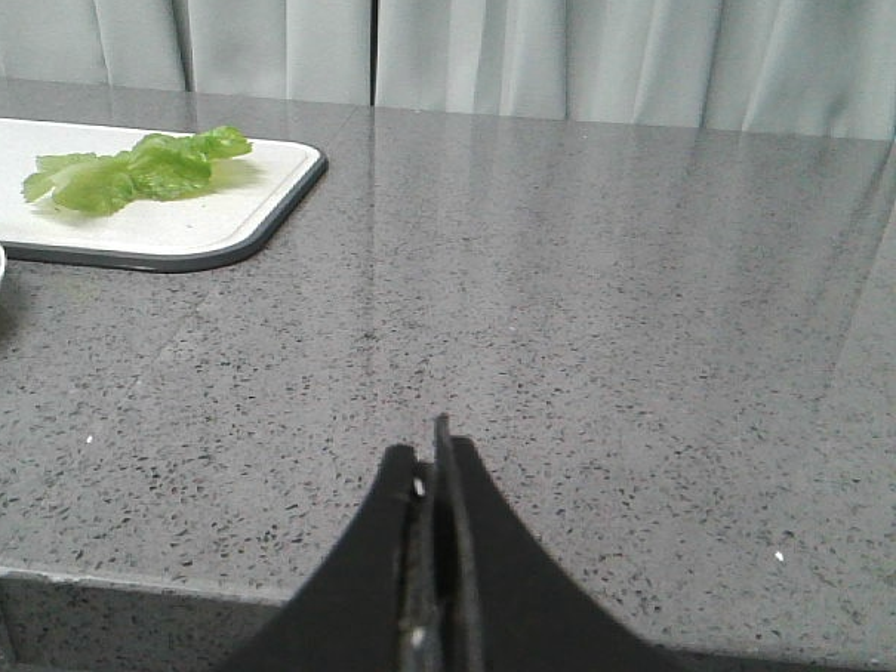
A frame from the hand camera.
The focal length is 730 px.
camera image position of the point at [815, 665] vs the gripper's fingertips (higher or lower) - lower
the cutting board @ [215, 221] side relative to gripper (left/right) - left
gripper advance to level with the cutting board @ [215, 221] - 12.3 inches
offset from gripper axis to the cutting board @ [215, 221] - 4.8 inches left, 1.4 inches down
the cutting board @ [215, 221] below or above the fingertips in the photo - above
